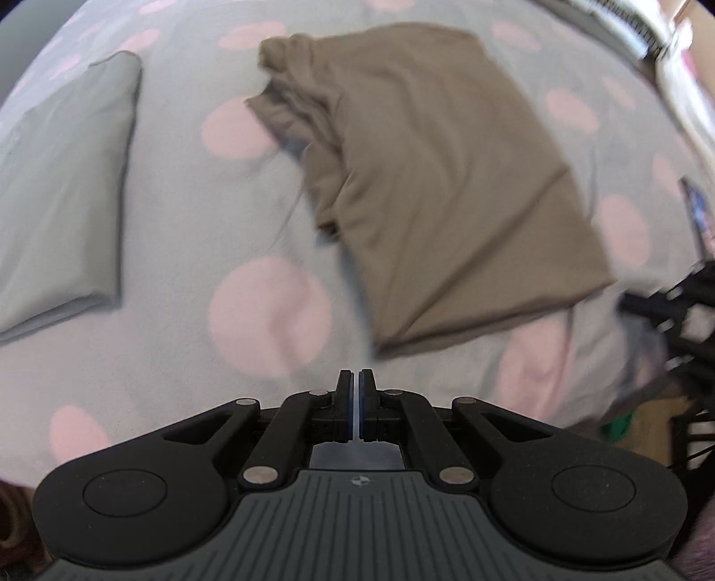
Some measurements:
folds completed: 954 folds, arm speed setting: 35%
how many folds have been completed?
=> 954 folds have been completed.
Between point (321,432) and the brown garment at pixel (447,178), what's the distance?
=> 17.2 cm
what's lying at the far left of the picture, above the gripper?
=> It's a folded grey piece of cloth.
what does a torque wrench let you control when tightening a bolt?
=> The amount of torque applied
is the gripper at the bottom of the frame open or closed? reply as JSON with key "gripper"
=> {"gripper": "closed"}
How far is point (269,206) from me, looking through this camera?
=> 21.3 cm
Is the distance from the camera to the brown garment at pixel (447,178) greater than the distance to point (321,432)? Reply YES or NO.
=> YES
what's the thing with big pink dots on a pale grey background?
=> It's a polka-dot sheet or cover spread out under the other items.
Kindly provide the distance between point (269,206) and point (330,65).
=> 14.0 cm
